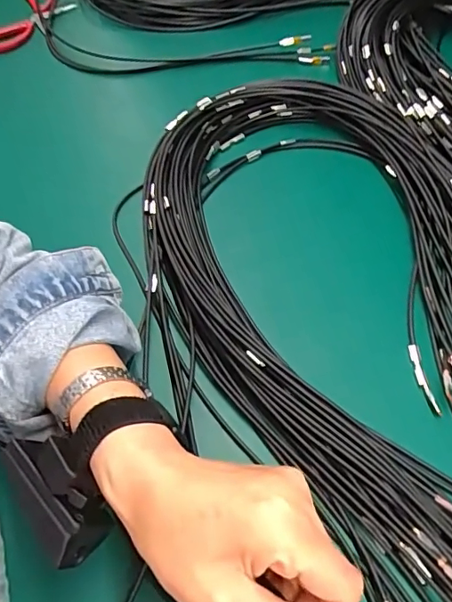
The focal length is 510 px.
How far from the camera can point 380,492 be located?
0.343 meters

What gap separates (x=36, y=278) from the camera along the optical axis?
1.098ft

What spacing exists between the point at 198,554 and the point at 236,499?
2.7cm

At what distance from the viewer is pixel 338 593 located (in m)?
0.205

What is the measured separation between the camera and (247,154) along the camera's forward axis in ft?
1.761

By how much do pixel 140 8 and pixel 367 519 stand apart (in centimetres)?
66.3

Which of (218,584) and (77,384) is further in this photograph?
(77,384)

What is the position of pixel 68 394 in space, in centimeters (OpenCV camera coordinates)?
(-8.8, 5.2, 28.8)

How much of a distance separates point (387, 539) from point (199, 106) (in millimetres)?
438

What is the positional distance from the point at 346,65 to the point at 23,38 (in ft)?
1.362

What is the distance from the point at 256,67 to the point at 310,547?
591mm

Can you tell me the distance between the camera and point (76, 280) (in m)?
0.355

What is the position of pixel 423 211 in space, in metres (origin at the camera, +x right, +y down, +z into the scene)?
(0.191, -0.086, 0.488)

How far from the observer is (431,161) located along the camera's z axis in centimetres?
49.2

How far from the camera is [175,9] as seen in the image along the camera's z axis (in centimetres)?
67.5

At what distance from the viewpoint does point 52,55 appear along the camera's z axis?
25.08 inches

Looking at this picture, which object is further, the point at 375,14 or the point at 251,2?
the point at 251,2

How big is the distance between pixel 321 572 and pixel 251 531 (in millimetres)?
31

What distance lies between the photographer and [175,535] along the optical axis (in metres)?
0.221

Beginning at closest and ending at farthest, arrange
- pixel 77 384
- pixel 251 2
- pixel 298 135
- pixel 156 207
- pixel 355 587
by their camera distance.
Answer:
pixel 355 587
pixel 77 384
pixel 156 207
pixel 298 135
pixel 251 2

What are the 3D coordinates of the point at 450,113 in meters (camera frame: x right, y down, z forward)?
(0.238, -0.198, 0.533)

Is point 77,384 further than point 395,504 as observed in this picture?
No

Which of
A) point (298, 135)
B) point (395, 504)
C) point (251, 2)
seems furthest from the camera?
point (251, 2)
